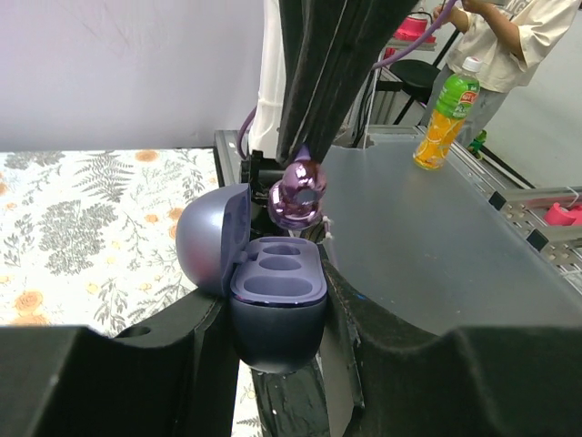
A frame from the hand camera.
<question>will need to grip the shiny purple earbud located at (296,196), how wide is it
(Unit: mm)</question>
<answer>The shiny purple earbud located at (296,196) is approximately 14 millimeters in width.</answer>
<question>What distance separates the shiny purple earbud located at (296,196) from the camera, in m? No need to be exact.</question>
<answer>The depth of the shiny purple earbud located at (296,196) is 0.10 meters.</answer>
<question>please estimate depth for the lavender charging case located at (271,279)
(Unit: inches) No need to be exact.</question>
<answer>The lavender charging case located at (271,279) lies at roughly 4 inches from the camera.</answer>
